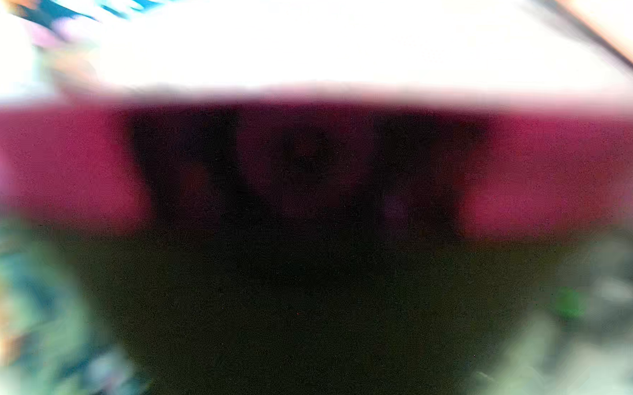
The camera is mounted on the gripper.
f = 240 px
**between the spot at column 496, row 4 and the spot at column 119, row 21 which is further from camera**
the spot at column 119, row 21

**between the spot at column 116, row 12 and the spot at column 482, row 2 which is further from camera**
the spot at column 116, row 12

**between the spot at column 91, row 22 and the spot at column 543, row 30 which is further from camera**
the spot at column 91, row 22

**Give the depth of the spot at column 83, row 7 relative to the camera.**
28.3 centimeters

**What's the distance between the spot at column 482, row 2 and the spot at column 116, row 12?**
43.0 centimeters

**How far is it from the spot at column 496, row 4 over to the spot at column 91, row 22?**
47.7 centimeters

